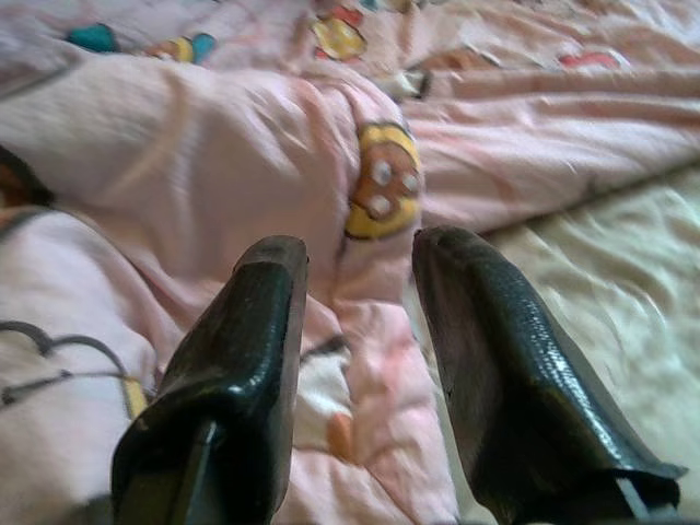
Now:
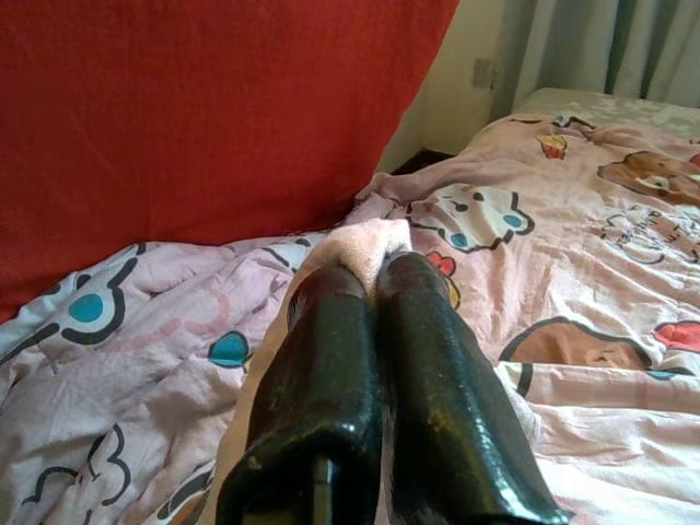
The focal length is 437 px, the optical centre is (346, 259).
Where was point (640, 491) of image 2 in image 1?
[525, 137]
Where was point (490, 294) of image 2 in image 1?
[397, 41]
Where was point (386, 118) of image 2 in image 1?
out of view
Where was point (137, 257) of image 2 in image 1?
out of view
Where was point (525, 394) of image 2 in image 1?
[425, 94]
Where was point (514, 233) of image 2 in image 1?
[427, 1]
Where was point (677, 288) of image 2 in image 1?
[583, 33]
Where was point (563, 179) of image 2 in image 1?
out of view
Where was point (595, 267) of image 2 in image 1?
[506, 20]
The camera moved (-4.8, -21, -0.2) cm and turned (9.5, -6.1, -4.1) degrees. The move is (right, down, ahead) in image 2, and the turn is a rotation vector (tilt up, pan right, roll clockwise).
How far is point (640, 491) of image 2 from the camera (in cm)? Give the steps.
Same point in image 1: (525, 137)
Lens distortion: small
Without the rotation = (525, 137) rotated by (-9.5, 6.1, 4.1) degrees = (582, 223)
Parallax in y = 223 − 491 = -268 px
Pixels from centre = 223 − 259 = -36 px
Depth = (focal length × move down − pixels from centre × move ahead) / parallax = (437 × (-21) − (-36) × (-0.2)) / (-268) = (-9177 − 7.2) / (-268) = -9184.2 / (-268) = 34.3 cm
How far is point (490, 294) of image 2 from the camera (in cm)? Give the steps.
Same point in image 1: (397, 41)
Lens distortion: small
Without the rotation = (397, 41) rotated by (-9.5, 6.1, 4.1) degrees = (452, 128)
Parallax in y = 128 − 294 = -166 px
Pixels from centre = 128 − 259 = -131 px
Depth = (focal length × move down − pixels from centre × move ahead) / parallax = (437 × (-21) − (-131) × (-0.2)) / (-166) = (-9177 − 26.2) / (-166) = -9203.2 / (-166) = 55.4 cm
